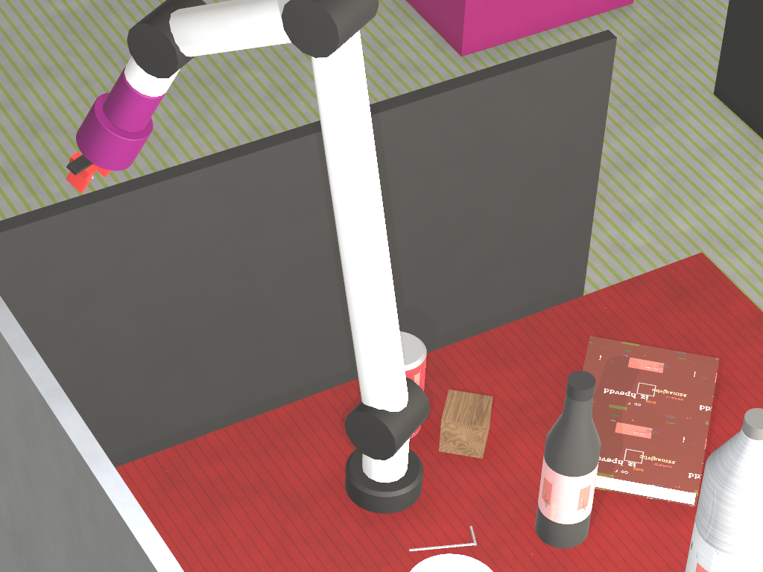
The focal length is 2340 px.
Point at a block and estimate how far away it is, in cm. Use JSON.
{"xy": [465, 424], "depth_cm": 267.4}
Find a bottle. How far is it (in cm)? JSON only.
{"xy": [569, 468], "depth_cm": 252.1}
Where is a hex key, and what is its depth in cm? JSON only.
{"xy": [448, 546], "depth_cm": 259.7}
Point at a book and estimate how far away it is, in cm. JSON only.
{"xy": [650, 418], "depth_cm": 273.3}
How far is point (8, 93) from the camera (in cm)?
452.7
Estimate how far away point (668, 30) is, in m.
4.775
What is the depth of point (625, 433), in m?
2.713
